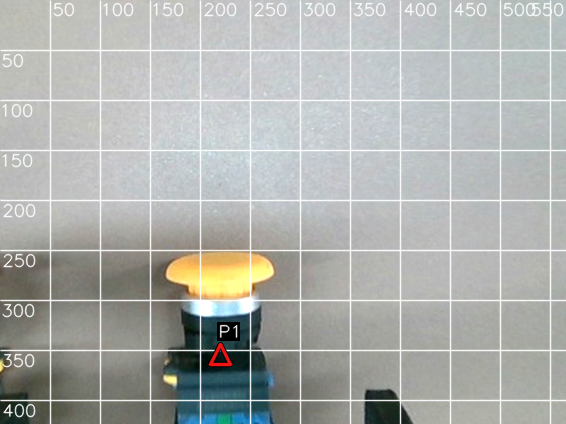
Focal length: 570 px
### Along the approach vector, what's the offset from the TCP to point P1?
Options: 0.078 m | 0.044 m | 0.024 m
0.044 m

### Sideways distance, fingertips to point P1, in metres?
Right: 0.006 m

